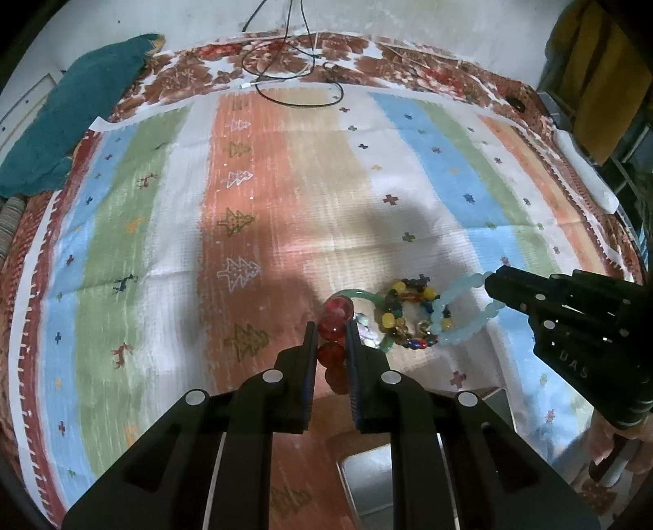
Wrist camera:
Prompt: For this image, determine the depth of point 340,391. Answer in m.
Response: 0.116

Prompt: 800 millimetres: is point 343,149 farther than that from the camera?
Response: No.

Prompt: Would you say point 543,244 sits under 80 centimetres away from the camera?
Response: Yes.

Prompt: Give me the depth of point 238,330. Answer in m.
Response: 0.207

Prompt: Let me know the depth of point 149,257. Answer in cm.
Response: 22.4

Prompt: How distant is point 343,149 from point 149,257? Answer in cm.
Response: 29.6

